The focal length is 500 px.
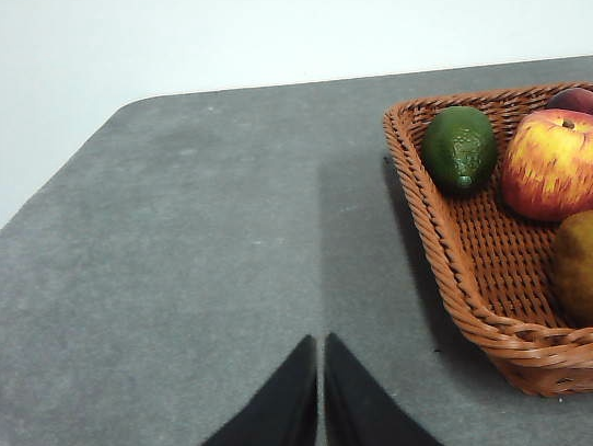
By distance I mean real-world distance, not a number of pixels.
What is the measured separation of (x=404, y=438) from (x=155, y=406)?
212 mm

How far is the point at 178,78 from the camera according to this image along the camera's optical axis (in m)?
0.706

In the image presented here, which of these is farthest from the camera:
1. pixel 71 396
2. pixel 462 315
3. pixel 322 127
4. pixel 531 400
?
pixel 322 127

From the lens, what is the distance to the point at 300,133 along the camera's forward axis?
553 mm

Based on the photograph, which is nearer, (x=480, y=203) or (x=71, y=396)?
(x=71, y=396)

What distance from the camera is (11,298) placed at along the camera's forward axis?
0.351m

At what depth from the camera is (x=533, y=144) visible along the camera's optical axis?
30.6 cm

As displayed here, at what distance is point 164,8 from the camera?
2.161 ft

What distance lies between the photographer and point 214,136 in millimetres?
574

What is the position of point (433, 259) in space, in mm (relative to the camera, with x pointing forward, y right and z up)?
(239, 67, -18)

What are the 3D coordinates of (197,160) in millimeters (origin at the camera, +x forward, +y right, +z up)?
(519, -102, 64)

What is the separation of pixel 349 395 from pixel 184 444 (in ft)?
0.578

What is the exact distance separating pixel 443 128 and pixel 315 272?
145 mm

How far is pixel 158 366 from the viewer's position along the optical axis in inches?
11.07

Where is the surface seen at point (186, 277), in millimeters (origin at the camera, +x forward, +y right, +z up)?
(349, -76, -38)

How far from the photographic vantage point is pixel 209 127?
23.71 inches

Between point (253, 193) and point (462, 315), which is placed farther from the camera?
point (253, 193)

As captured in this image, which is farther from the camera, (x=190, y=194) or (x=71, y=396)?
(x=190, y=194)

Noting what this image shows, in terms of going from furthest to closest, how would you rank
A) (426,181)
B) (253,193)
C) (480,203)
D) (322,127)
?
(322,127) > (253,193) > (480,203) > (426,181)

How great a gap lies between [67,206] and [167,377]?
0.251 m

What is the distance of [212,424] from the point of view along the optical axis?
24.5 cm

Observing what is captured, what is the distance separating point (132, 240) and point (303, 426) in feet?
1.085

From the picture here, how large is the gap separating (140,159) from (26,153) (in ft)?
1.100
